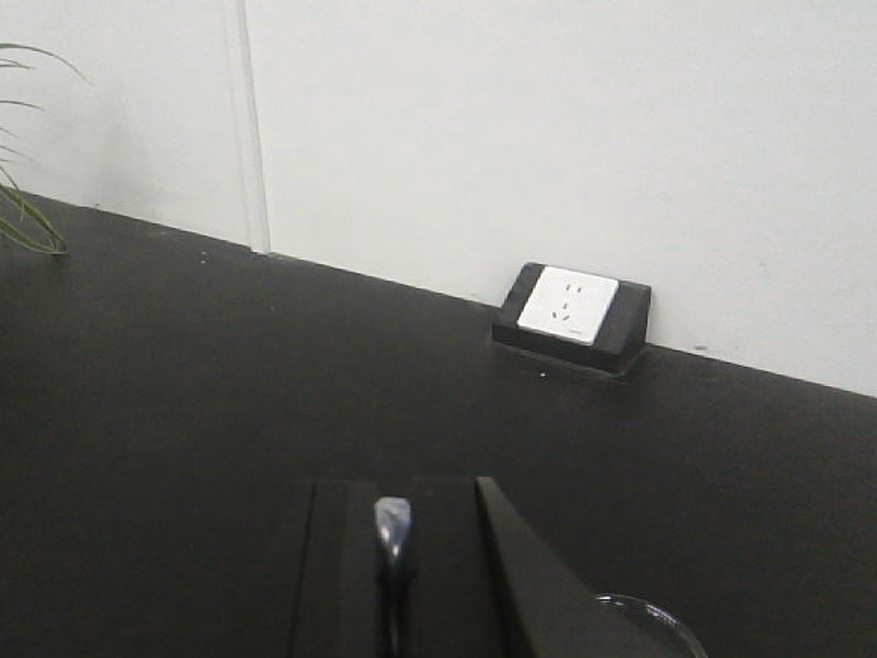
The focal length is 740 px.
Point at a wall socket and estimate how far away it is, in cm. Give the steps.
Position in the image: (566, 307)
Edge pixels: (530, 294), (606, 314)
Span in the image = √((606 − 530)² + (314 − 294)²) = 79 px
Real span ≈ 8.5 cm
Depth = focal length × real span / span in the image = 740 × 8.5 / 79 = 79.6 cm
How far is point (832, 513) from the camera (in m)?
0.576
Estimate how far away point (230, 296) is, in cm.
97.6
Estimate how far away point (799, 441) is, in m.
0.663
